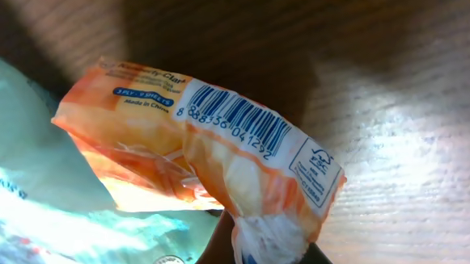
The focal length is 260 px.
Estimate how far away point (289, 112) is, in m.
0.085
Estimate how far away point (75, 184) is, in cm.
8.8
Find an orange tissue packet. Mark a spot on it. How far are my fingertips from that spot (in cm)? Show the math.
Where the fingertips would meet: pixel (253, 221), depth: about 9.5 cm
Orange tissue packet: pixel (217, 152), depth: about 6.1 cm
Forward = object depth - fingertip depth = 6.1 - 9.5 = -3.4 cm
Right of the fingertips: about -0.8 cm
Down from the fingertips: about -2.9 cm
Total distance = sqrt(forward^2 + right^2 + down^2) = sqrt((-3.4)^2 + (-0.8)^2 + (-2.9)^2) = 4.5 cm
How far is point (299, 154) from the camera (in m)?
0.061
